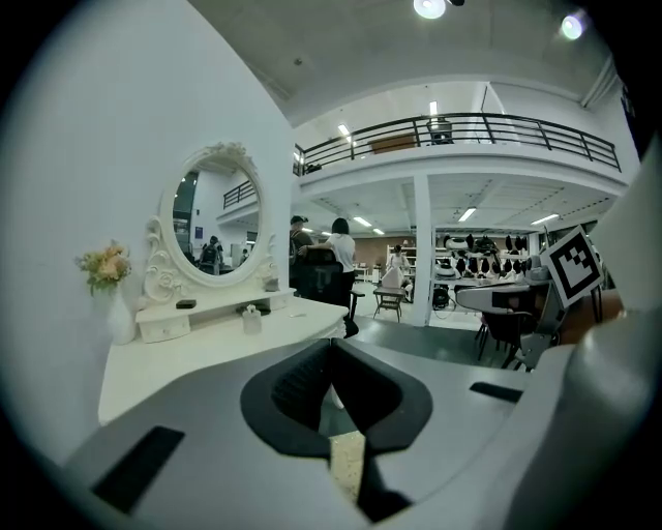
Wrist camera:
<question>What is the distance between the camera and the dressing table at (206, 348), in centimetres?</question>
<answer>40.9 cm</answer>
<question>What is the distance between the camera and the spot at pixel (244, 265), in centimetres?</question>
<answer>81.5 cm</answer>
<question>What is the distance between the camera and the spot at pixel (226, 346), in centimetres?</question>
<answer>44.7 cm</answer>
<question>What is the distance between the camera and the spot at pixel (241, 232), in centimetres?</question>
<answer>81.0 cm</answer>
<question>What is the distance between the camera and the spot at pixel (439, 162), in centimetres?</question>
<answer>201.4 cm</answer>
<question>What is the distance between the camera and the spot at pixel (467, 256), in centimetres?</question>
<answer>200.8 cm</answer>
